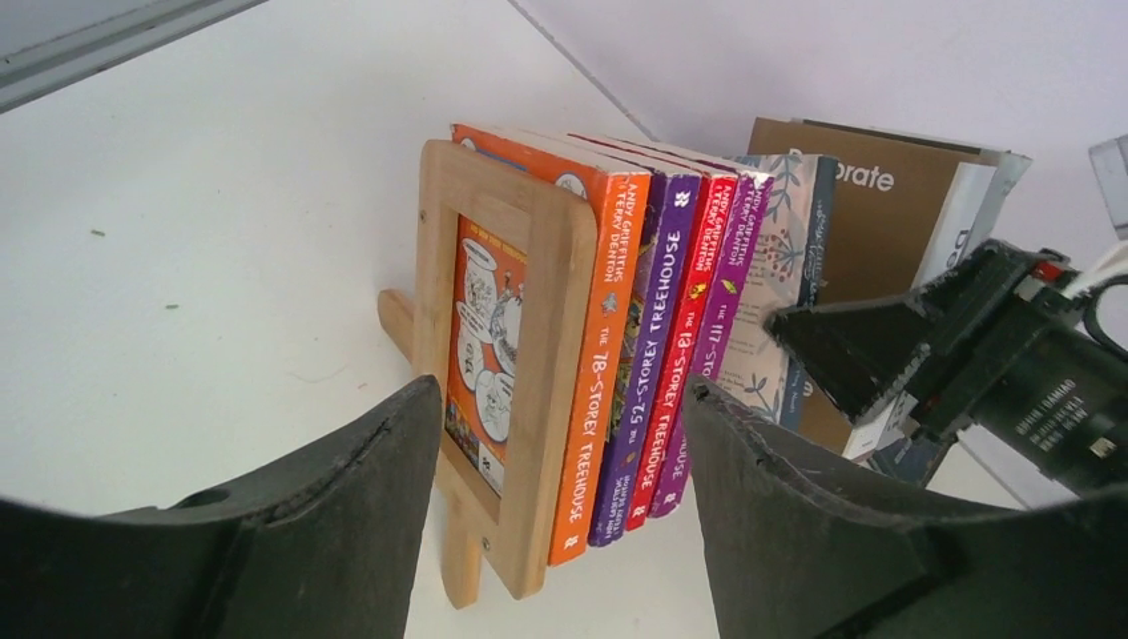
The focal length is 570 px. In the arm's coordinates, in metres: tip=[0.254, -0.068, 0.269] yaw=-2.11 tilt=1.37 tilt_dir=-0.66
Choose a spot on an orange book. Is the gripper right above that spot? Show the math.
Orange book: pixel (608, 180)
Where the gripper would land: (342, 512)
Offset right in the picture ≈ 0.028 m
Offset up in the picture ≈ 0.089 m
Picture right, in the arm's axes = (cos(yaw), sin(yaw)) = (cos(-2.11), sin(-2.11)) = (-0.513, -0.858)
Picture up, in the arm's axes = (-sin(yaw), cos(yaw)) = (0.858, -0.513)
Move = offset right × picture right + offset up × picture up = 0.028 × (-0.513, -0.858) + 0.089 × (0.858, -0.513) = (0.062, -0.070) m
Goal = tip + move = (0.254, -0.068) + (0.062, -0.070) = (0.316, -0.138) m
Distance to move = √(0.062² + (-0.070)²) = 0.094 m
Lined up (within 0.02 m)? 0.094 ≥ 0.02, so no
